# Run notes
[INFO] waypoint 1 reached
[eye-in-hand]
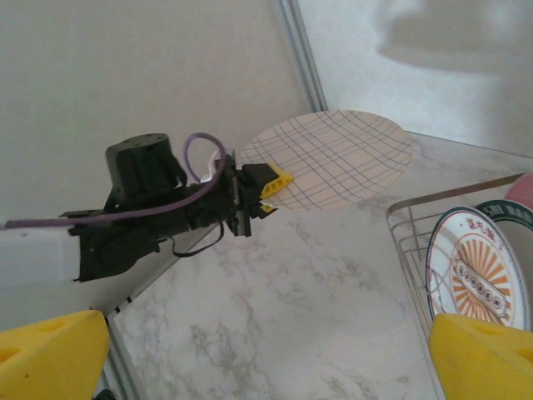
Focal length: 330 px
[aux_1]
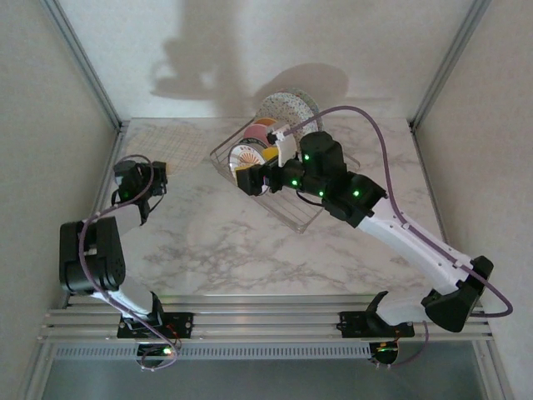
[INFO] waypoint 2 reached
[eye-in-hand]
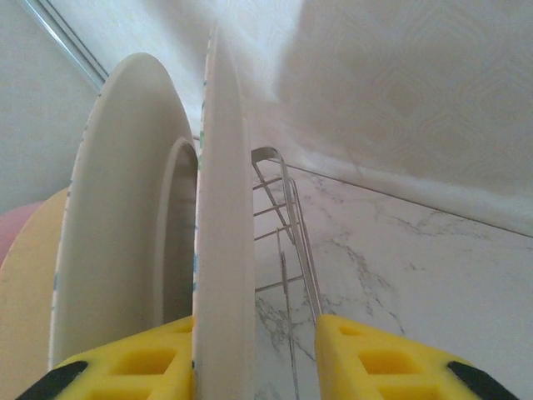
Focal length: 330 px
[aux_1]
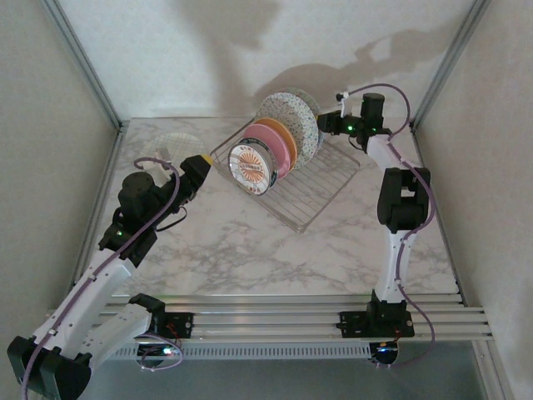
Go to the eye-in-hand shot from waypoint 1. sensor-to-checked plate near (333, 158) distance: 47.0 cm
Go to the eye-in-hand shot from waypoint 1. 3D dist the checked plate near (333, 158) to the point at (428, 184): 23.1 cm
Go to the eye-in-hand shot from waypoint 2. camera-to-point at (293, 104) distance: 32.8 cm
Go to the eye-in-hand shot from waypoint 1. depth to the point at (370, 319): 46.0 cm
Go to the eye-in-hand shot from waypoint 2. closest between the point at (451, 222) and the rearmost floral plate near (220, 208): the rearmost floral plate near (220, 208)
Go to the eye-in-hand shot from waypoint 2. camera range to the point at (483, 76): 18.5 cm
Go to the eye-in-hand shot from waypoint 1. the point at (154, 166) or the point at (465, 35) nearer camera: the point at (154, 166)
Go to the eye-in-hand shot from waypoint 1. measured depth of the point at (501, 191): 51.8 cm
